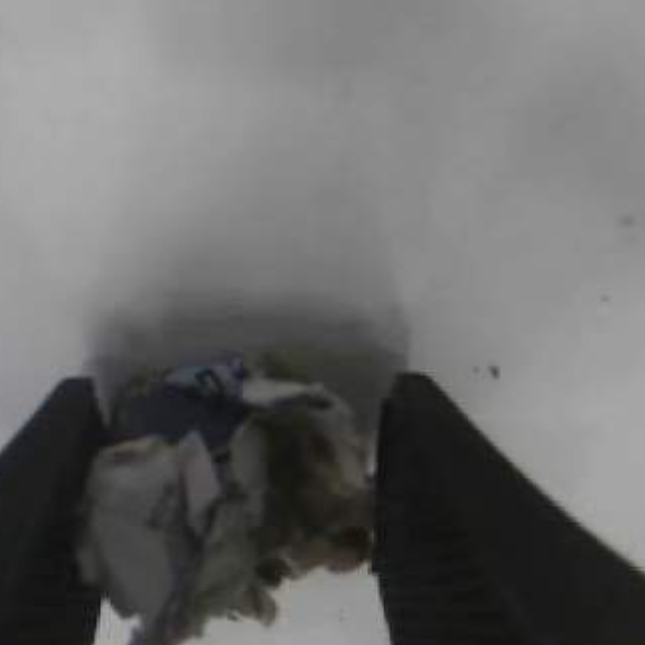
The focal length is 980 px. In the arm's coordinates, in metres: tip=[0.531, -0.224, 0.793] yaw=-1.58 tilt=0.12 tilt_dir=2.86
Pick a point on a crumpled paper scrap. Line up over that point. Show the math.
Crumpled paper scrap: pixel (213, 509)
Going straight down, the gripper lands at: (237, 405)
Offset right in the picture: about -0.002 m
Offset up in the picture: about 0.003 m
Picture right, in the arm's axes = (cos(yaw), sin(yaw)) = (cos(-1.58), sin(-1.58)) = (-0.009, -1.000)
Picture up, in the arm's axes = (-sin(yaw), cos(yaw)) = (1.000, -0.009)
Move = offset right * picture right + offset up * picture up = -0.002 * (-0.009, -1.000) + 0.003 * (1.000, -0.009) = (0.003, 0.002) m
Goal = tip + move = (0.531, -0.224) + (0.003, 0.002) = (0.534, -0.222) m
Length of the move = sqrt(0.003^2 + 0.002^2) = 0.004 m
Lined up to begin with (within 0.02 m)? 0.004 < 0.02, so yes
